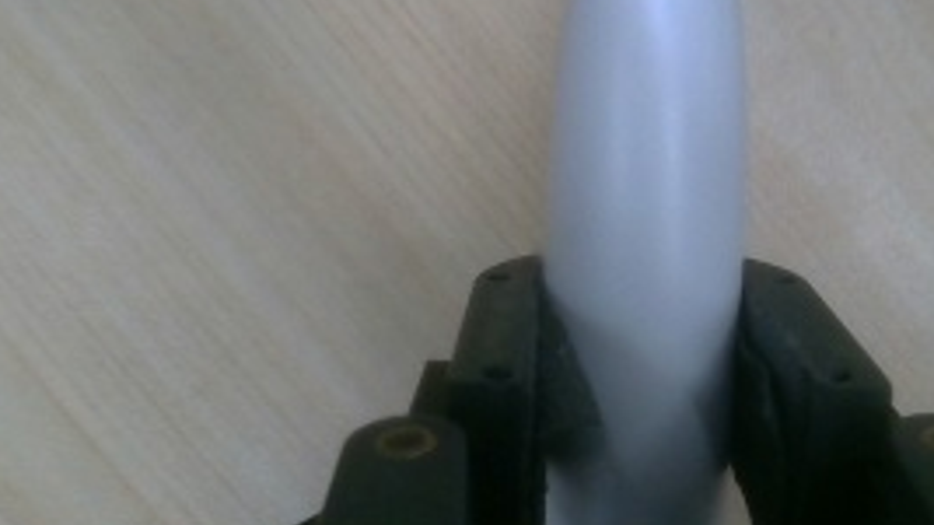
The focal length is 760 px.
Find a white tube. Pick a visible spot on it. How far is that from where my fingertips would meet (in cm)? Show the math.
Where the fingertips would meet: at (622, 310), depth ≈ 11.2 cm
White tube: at (641, 257), depth ≈ 8.7 cm
Forward = object depth − fingertip depth = 8.7 − 11.2 = -2.5 cm
Right of the fingertips ≈ 0.0 cm
Down from the fingertips ≈ -0.7 cm
Straight-line distance = √(forward² + right² + down²) = √((-2.5)² + 0.0² + (-0.7)²) = 2.6 cm
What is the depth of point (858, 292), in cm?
13.0
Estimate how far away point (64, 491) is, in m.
0.13
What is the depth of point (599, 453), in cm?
9.1
